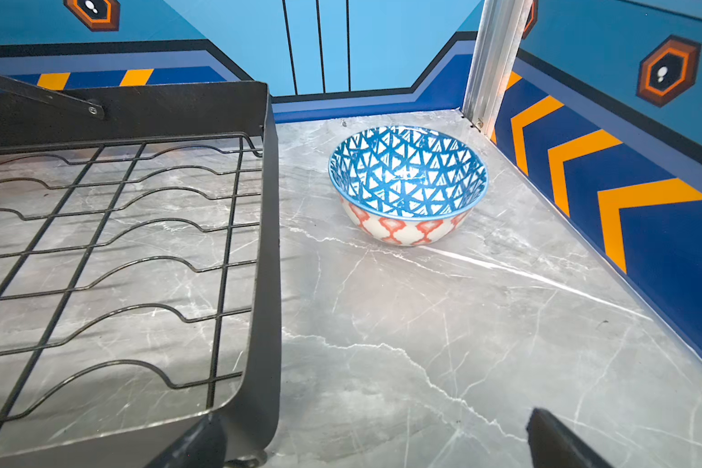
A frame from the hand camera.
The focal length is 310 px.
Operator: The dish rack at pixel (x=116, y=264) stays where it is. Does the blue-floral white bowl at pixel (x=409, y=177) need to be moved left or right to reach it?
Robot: left
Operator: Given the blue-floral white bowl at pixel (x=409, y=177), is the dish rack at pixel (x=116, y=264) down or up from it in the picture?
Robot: down
